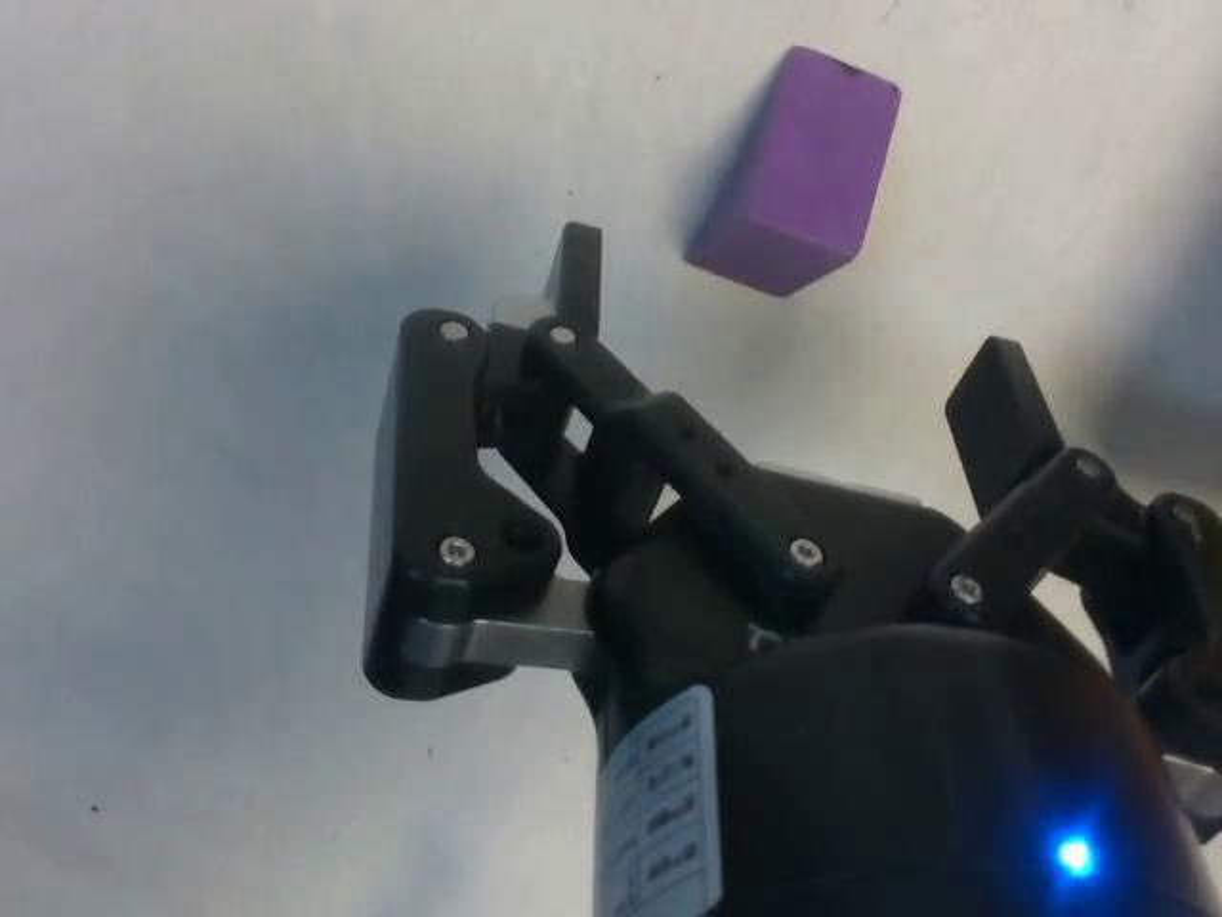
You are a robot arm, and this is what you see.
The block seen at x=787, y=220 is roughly 3.3 centimetres across.
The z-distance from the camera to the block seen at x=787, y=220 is 25.8 centimetres.
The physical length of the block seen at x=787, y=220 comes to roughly 5.6 centimetres.
